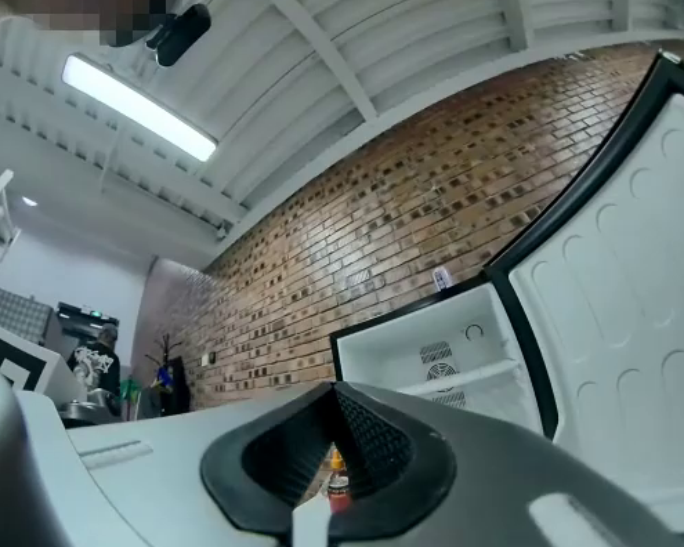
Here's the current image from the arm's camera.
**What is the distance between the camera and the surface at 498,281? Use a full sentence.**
The camera sees the surface at 498,281 at a depth of 30 cm.

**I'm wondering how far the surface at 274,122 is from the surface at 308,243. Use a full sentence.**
The direct distance between the surface at 308,243 and the surface at 274,122 works out to 120 cm.

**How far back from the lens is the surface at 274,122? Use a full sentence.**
The camera sees the surface at 274,122 at a depth of 152 cm.

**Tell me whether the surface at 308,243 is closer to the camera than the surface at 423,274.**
no

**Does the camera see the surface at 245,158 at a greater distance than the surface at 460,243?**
yes

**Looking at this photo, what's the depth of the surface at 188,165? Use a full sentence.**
Judging by eye, the surface at 188,165 is 162 cm from the camera.

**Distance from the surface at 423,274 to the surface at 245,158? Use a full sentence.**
A straight line from the surface at 245,158 to the surface at 423,274 would be 189 cm long.

